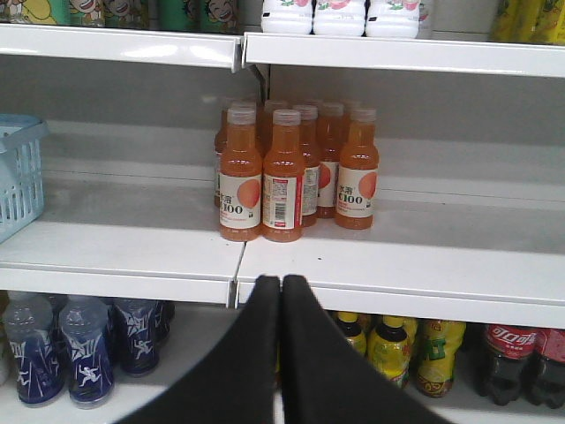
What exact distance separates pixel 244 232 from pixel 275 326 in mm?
577

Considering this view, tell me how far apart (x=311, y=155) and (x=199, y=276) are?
251 mm

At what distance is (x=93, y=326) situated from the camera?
0.692 metres

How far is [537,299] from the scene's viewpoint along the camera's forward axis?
21.81 inches

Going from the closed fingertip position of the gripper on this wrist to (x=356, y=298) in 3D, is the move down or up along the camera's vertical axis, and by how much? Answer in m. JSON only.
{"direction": "down", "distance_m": 0.097}

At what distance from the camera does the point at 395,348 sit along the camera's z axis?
0.662 m

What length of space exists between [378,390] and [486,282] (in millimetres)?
587

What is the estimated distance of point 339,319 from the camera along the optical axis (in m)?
0.680

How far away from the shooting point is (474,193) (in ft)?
2.818

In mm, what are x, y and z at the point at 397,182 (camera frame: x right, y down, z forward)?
(233, -32, 867)

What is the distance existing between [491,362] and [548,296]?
0.250 meters

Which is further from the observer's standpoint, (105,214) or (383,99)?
(383,99)

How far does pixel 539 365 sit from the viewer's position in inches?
29.39

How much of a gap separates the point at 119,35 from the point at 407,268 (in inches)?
18.27

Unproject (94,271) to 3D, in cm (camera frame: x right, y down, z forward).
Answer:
(-24.2, 9.5, 57.2)

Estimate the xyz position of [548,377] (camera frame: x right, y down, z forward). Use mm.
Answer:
(455, 304, 743)

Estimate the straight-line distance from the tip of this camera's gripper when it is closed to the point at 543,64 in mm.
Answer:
453

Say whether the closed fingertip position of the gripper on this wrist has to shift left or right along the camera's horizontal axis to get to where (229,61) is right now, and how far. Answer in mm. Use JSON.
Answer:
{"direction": "left", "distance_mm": 53}

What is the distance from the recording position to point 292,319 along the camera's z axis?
9.2 cm

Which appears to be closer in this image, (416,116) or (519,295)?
(519,295)

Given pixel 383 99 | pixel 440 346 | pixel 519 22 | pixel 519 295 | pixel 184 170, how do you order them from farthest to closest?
pixel 184 170, pixel 383 99, pixel 440 346, pixel 519 22, pixel 519 295

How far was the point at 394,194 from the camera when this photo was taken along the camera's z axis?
2.857 ft

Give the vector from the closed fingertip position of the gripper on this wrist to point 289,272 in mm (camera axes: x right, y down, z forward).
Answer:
(12, 70, 470)

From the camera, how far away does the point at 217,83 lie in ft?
2.701

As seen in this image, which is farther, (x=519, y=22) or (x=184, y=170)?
(x=184, y=170)

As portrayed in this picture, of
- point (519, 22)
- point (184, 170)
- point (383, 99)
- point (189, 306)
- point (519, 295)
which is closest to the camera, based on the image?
point (519, 295)

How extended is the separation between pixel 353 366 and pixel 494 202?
88.2 cm
